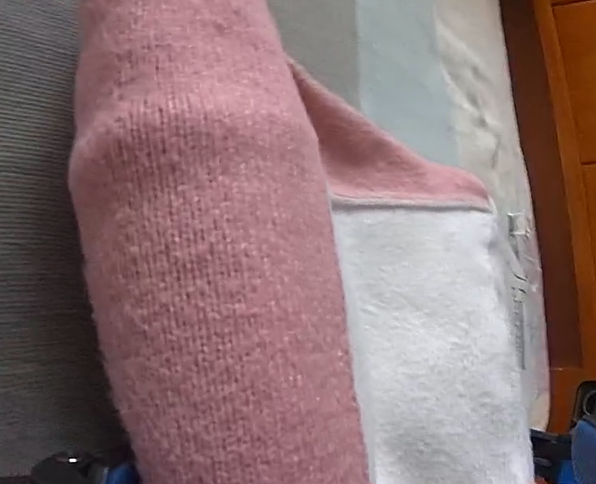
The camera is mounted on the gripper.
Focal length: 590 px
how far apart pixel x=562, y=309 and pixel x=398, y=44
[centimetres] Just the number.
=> 47.9
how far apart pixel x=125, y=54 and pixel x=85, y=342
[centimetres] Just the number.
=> 8.8
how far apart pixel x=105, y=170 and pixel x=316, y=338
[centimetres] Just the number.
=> 5.1
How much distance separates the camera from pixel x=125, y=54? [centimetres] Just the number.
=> 11.0
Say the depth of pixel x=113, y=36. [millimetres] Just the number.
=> 111
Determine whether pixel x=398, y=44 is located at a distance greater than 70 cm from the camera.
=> no
